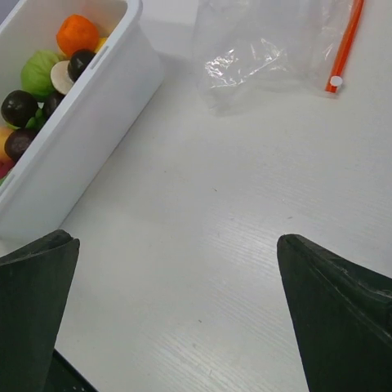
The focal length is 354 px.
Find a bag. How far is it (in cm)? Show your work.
Pixel: (264, 45)
Edge pixels: (193, 57), (347, 57)
Size in the image = 347 − 193 = 154 px
True size ≈ 24.0 cm
Distance = focal length × true size / size in the image = 354 × 24.0 / 154 = 55.2 cm
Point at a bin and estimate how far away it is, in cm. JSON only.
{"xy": [84, 107], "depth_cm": 48.4}
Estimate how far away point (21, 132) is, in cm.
61.2
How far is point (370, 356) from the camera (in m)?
0.08
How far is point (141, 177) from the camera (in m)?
0.55
